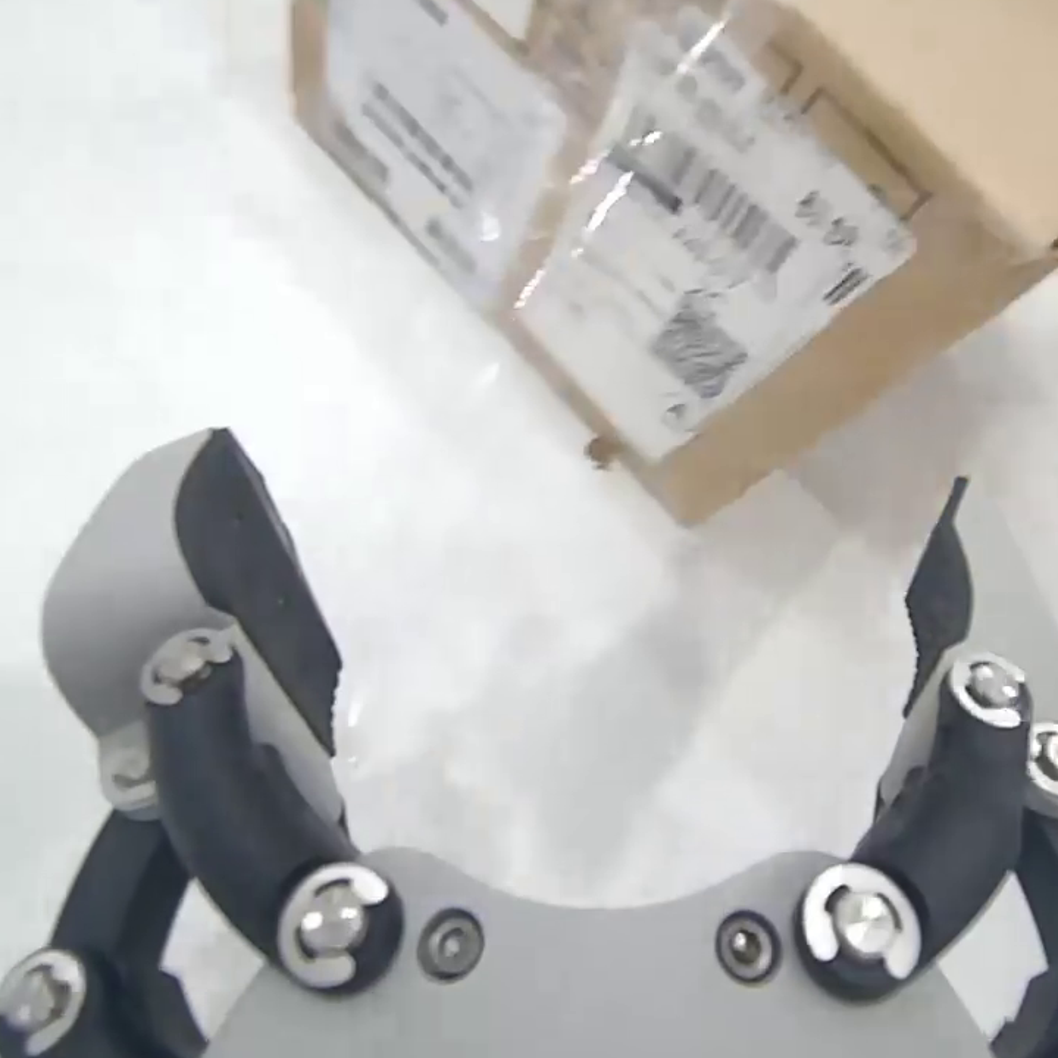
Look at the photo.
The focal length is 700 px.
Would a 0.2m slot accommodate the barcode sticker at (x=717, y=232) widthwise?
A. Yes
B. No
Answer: A
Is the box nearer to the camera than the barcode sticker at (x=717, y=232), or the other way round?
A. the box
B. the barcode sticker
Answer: A
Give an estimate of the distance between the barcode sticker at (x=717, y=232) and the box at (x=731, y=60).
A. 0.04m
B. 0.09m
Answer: A
